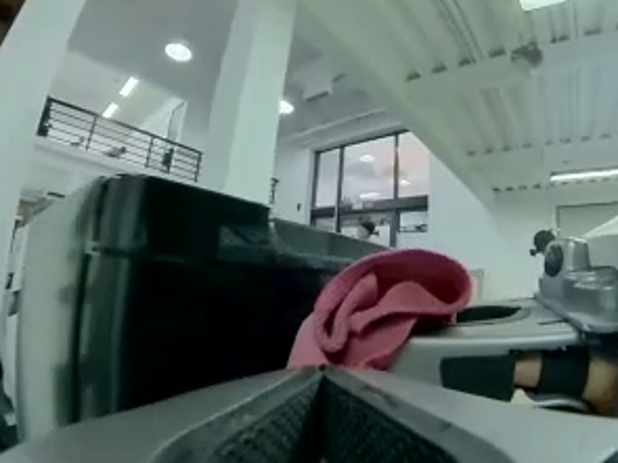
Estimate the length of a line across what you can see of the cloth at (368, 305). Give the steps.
Physical size ≈ 4.8 cm
Edges: (341, 269), (401, 350)
Size in the image = √((401 - 341)² + (350 - 269)²) = 101 px
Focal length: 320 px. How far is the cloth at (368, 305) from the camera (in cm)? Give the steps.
Distance from the camera = focal length · physical size / size in the image = 320 · 4.8 / 101 = 15.2 cm
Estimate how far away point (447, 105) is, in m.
2.999
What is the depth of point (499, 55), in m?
2.158
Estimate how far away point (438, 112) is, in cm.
313.0
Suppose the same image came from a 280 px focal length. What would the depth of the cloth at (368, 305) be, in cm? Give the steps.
Distance from the camera = focal length · physical size / size in the image = 280 · 4.8 / 101 = 13.3 cm
